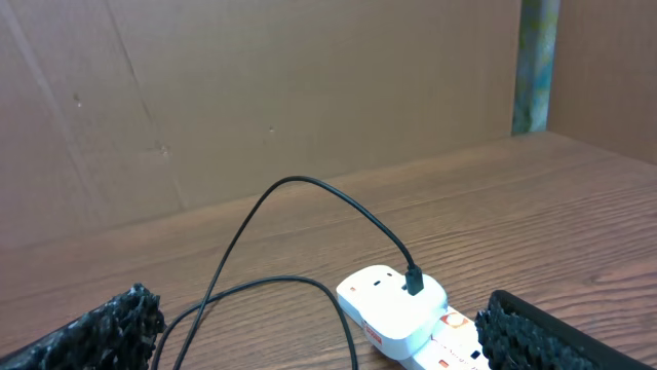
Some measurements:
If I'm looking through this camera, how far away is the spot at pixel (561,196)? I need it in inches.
18.1in
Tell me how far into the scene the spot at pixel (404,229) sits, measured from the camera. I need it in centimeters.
45.3cm
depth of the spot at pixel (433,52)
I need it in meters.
0.597m
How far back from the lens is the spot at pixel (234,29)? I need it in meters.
0.535m
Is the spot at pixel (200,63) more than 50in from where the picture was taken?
No
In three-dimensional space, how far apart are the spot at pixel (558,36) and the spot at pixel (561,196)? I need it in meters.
0.342m
